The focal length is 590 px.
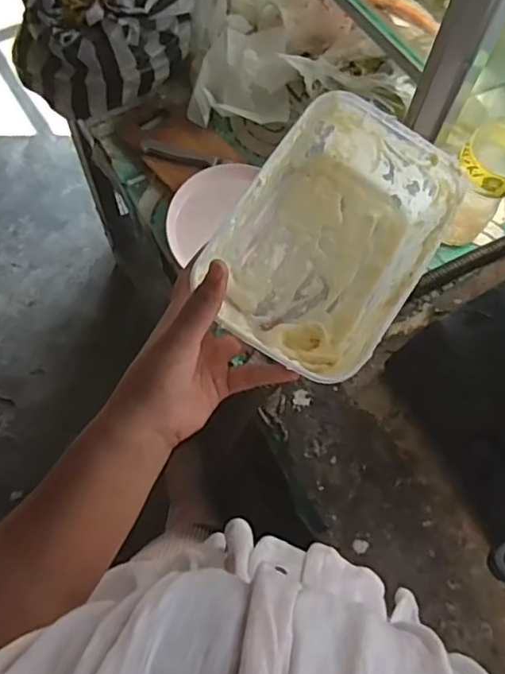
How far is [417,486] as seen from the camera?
0.687m

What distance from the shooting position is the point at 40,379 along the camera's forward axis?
1520mm

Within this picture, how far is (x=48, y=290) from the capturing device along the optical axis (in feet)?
5.148

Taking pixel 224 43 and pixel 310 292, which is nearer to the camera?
pixel 310 292

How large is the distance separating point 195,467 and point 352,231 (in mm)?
989

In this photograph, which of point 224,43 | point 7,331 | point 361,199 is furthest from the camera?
point 7,331

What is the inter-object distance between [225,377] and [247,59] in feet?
1.856

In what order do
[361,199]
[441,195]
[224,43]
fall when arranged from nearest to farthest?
[441,195]
[361,199]
[224,43]

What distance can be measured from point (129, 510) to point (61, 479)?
52mm

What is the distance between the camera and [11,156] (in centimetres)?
172.9

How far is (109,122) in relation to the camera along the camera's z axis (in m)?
0.859

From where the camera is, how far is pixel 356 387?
0.722 metres

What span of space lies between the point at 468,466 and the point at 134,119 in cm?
65.8

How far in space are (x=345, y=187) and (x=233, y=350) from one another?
0.573ft

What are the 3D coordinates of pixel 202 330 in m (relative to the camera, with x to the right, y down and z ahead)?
(-0.032, -0.006, 0.377)

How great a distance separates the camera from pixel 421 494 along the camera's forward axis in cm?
68.5

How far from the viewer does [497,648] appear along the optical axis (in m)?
0.634

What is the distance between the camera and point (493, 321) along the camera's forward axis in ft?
2.091

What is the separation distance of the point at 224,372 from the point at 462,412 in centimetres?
32.4

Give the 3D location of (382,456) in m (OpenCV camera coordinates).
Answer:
(0.151, 0.135, 0.696)

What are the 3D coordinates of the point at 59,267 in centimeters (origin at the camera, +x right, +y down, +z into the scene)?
(-52.9, -19.6, 159.6)

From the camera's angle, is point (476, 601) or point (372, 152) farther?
point (476, 601)

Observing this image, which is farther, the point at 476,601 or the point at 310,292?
the point at 476,601
